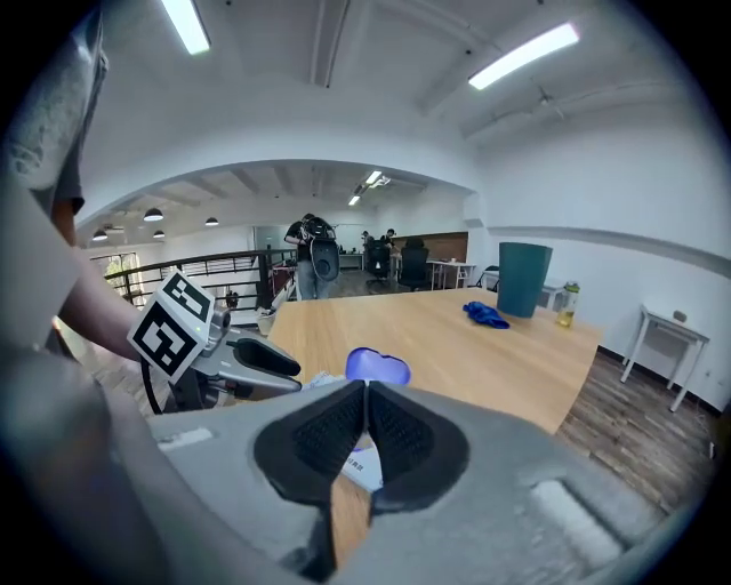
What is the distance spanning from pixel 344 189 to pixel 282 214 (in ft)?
6.91

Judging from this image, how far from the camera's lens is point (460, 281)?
3.15m

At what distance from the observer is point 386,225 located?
5.20 metres

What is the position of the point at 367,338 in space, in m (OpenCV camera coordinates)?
(-0.004, 0.117, 0.442)

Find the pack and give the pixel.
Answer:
(363, 466)

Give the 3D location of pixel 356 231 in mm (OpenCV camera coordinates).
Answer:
(-384, -2018, 5343)

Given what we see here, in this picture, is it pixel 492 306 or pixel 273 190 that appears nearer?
pixel 492 306

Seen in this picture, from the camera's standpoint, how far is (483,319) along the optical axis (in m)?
0.51

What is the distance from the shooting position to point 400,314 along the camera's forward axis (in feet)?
1.99

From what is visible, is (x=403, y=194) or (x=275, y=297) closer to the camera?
(x=275, y=297)

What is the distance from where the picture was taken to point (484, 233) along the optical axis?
2.73 metres

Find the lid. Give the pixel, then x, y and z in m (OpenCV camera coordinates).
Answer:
[376, 367], at (0.011, 0.109, 0.244)

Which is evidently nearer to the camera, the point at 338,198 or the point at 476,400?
the point at 476,400

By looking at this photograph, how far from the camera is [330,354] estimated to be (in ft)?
1.21

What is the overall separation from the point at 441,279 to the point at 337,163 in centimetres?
325.0

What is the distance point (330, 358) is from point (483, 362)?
339 mm

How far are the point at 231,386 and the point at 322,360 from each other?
0.21m

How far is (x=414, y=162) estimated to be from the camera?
6.905 ft

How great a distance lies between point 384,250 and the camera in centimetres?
411.8
